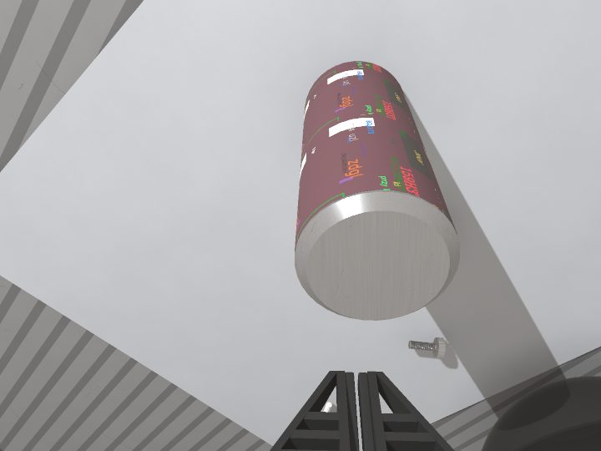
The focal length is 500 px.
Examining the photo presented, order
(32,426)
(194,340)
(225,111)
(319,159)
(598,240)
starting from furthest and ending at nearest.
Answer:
(32,426)
(194,340)
(598,240)
(225,111)
(319,159)

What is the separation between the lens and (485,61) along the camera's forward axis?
0.828 feet

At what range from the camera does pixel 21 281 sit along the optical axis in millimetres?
349

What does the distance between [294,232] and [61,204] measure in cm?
14.5

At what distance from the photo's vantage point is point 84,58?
259 millimetres

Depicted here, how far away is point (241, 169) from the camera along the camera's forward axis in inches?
11.51

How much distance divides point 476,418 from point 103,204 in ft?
1.12

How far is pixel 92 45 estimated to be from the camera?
0.26m

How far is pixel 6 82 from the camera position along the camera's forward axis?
0.27 metres

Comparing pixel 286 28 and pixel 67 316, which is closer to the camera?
pixel 286 28

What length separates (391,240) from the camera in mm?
152

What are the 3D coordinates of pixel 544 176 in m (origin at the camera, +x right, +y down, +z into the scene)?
(0.140, -0.028, 0.288)

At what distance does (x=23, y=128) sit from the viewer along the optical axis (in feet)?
0.93

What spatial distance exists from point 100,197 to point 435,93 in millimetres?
204

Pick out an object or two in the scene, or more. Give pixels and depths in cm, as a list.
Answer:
- bolt (433,347): 36.0 cm
- can (369,200): 14.7 cm
- bowl (552,418): 32.6 cm

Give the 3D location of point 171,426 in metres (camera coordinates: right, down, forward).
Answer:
(-0.114, 0.178, 0.444)

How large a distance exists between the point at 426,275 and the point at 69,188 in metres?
0.23

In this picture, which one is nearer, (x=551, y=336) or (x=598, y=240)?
(x=598, y=240)
